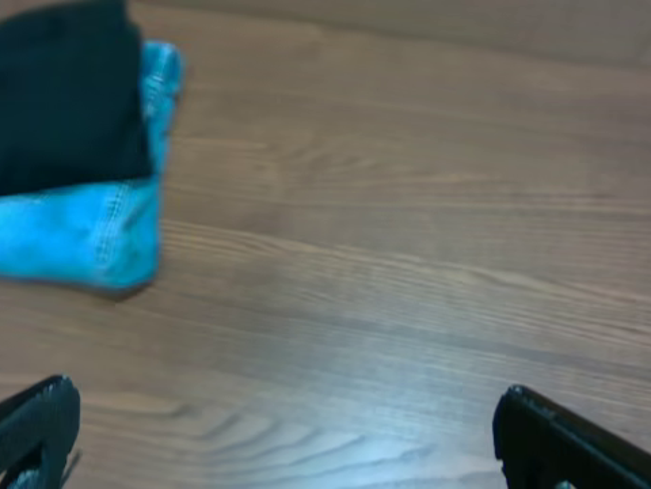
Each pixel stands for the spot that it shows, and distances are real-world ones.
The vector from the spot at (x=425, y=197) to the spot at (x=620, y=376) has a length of 224 millimeters.
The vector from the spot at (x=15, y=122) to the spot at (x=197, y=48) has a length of 282 millimeters.
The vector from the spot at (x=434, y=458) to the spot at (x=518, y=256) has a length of 207 millimeters.
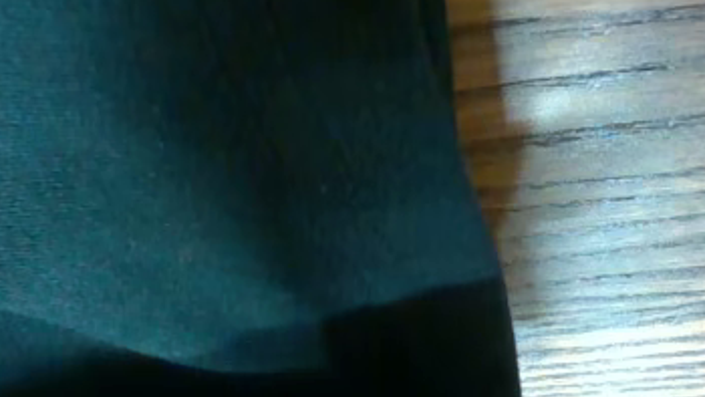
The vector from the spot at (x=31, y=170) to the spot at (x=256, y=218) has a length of 31 millimeters.
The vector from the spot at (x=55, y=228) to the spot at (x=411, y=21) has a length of 61 millimeters.
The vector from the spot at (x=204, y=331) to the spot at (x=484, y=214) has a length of 52 millimeters.
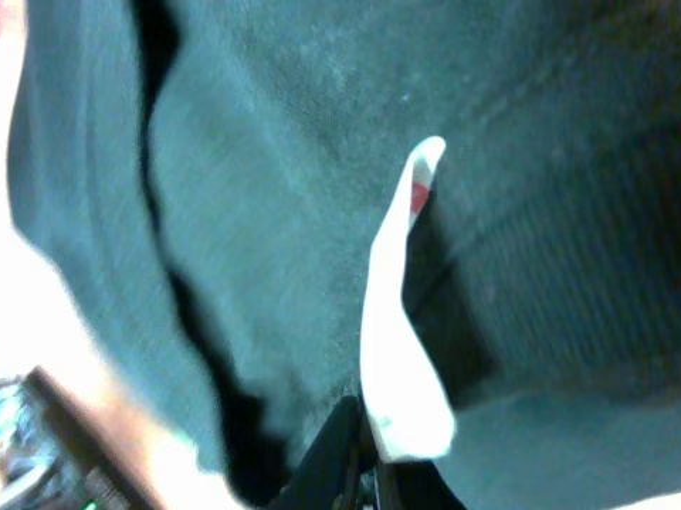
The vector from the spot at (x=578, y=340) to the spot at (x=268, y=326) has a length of 110 millimeters.
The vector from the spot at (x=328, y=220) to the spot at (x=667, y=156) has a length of 91 millimeters.
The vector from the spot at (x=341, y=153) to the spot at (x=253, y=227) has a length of 47 millimeters.
